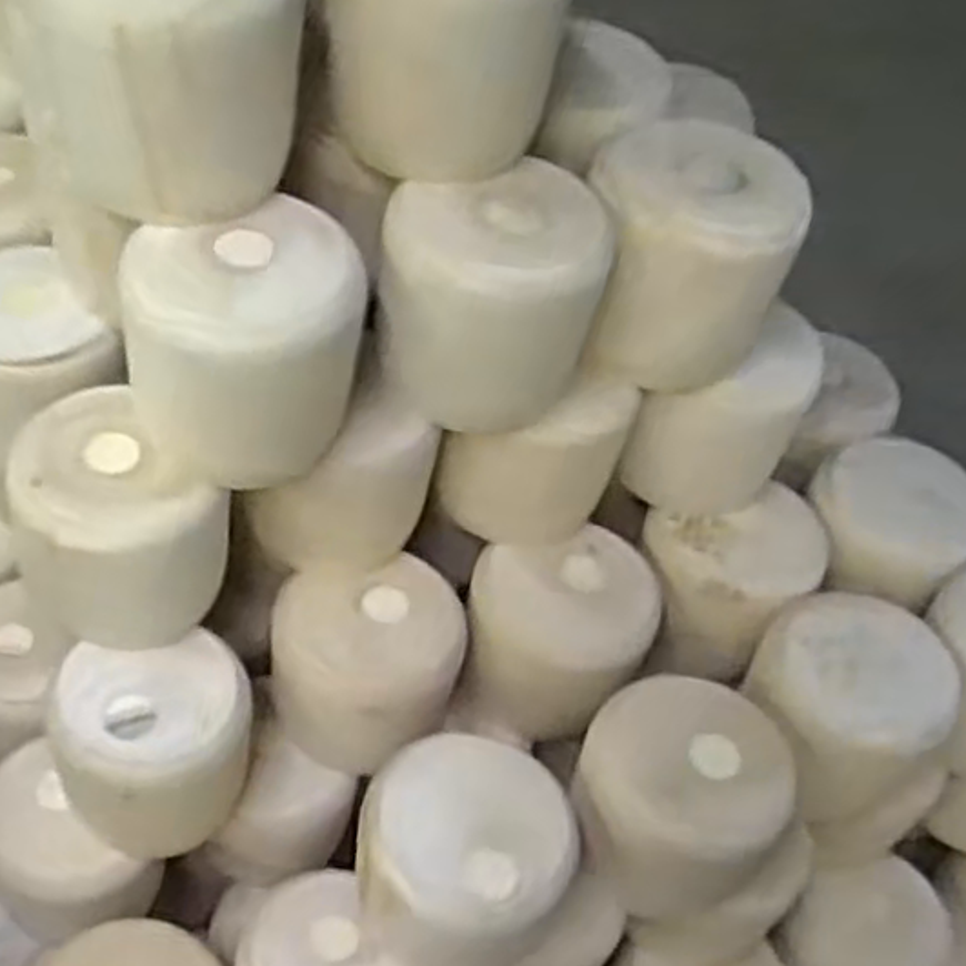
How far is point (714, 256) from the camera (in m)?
0.73
